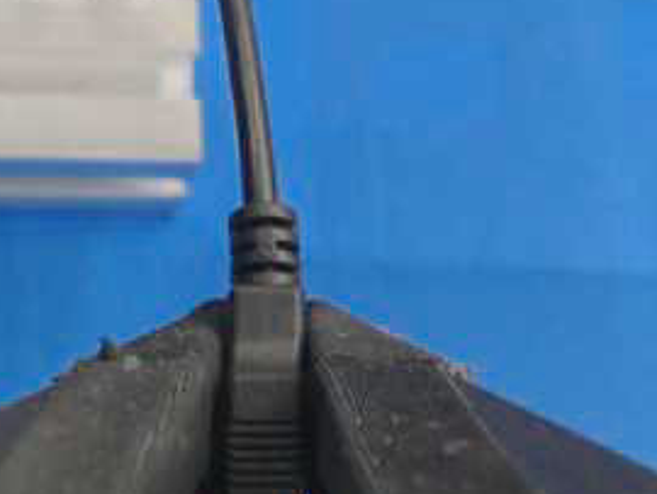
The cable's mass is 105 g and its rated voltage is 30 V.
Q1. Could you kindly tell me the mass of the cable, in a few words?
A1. 105 g

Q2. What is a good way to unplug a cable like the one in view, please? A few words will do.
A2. Pull the connector, not the cord

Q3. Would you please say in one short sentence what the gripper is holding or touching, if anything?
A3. The gripper is holding the connector end of a cable between its fingers.

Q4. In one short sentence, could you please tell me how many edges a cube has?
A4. A cube has twelve edges.

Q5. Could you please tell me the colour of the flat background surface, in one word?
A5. Blue

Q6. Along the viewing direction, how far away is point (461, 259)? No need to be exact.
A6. around 11 inches

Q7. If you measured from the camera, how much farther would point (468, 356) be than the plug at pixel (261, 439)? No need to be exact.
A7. around 5 inches

